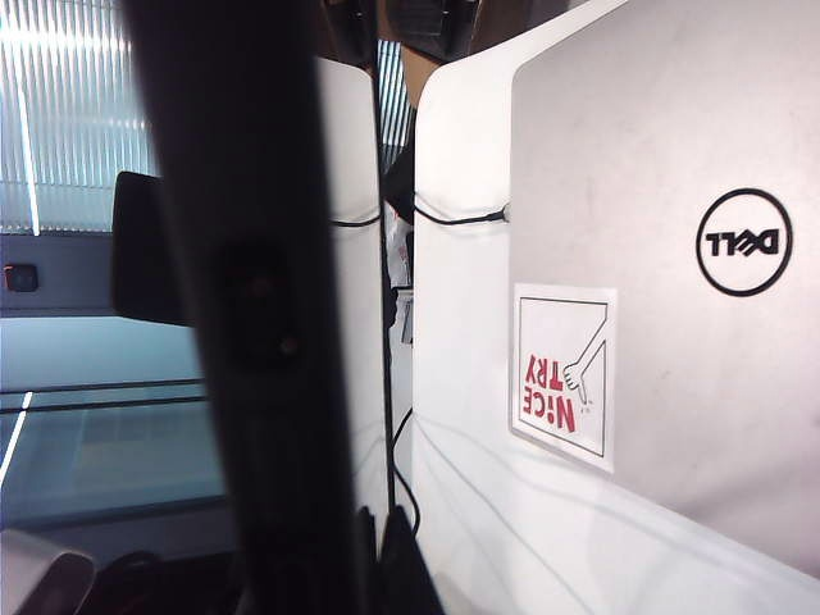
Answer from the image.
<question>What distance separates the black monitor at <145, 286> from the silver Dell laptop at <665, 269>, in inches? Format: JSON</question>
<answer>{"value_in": 55.7}</answer>
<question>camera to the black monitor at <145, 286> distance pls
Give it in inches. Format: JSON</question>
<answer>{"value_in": 56.4}</answer>
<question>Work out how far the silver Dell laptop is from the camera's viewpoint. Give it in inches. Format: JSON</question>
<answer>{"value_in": 9.9}</answer>
